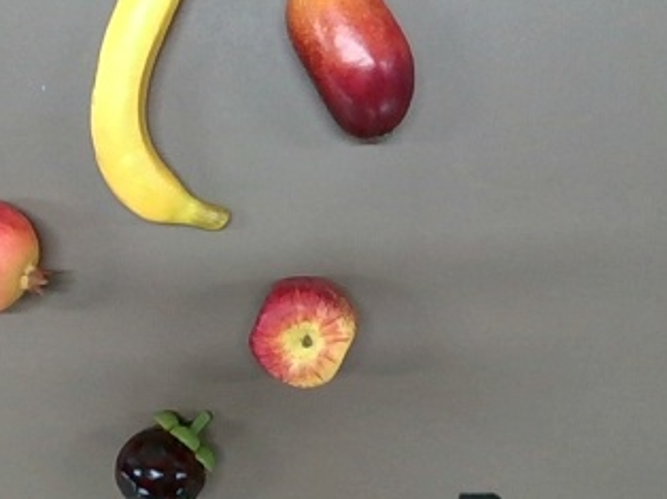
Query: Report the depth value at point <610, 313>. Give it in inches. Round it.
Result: 23
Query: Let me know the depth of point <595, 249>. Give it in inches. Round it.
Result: 23
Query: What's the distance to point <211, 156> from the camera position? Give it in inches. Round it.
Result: 22
